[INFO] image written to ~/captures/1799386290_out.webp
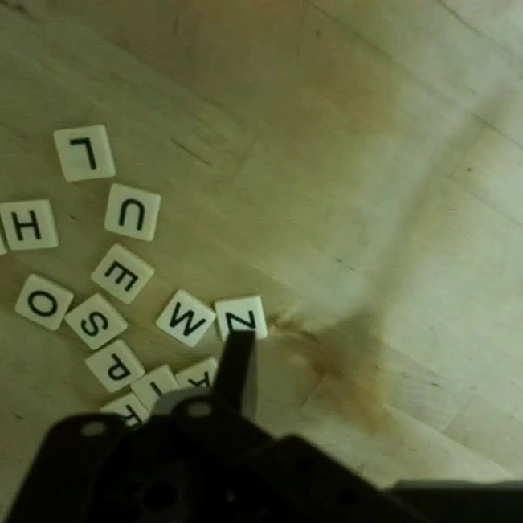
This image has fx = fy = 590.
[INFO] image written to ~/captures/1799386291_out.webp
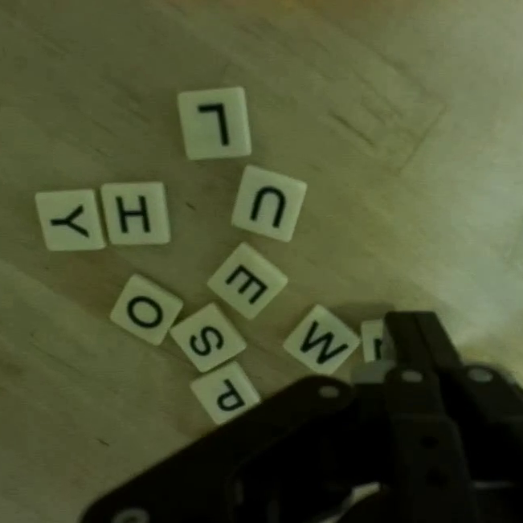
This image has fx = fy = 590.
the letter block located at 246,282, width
0.019m
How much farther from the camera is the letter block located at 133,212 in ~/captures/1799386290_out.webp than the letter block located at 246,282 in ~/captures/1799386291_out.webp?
0.042m
